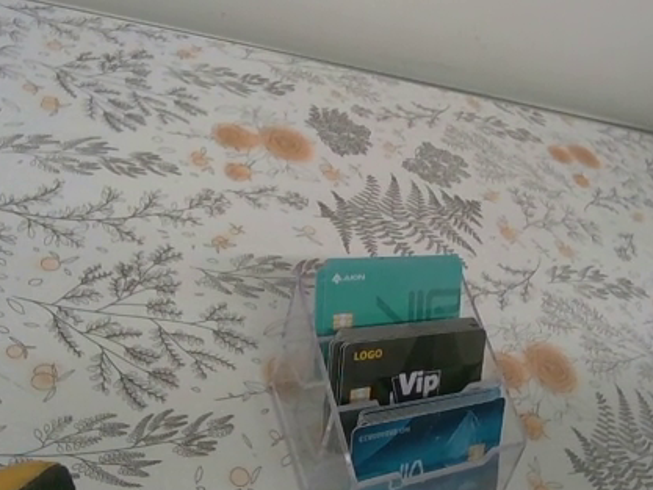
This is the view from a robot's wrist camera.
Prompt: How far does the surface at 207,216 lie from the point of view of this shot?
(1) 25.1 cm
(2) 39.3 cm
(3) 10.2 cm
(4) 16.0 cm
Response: (2) 39.3 cm

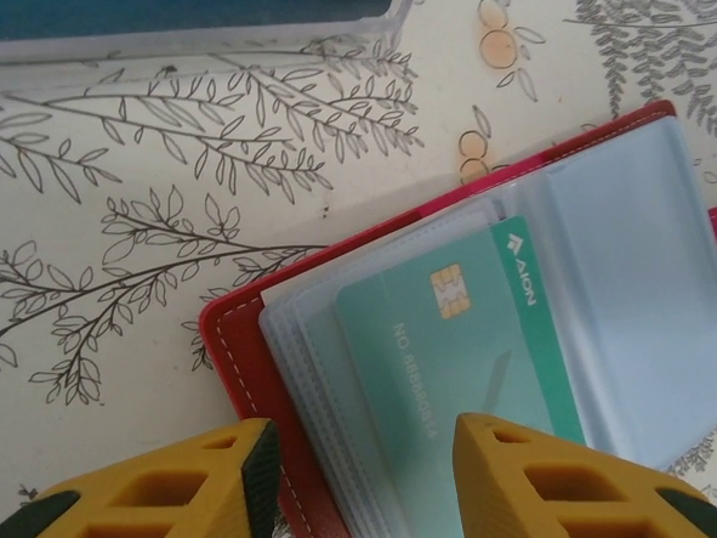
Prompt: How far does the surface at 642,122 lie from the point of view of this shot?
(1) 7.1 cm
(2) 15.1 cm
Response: (2) 15.1 cm

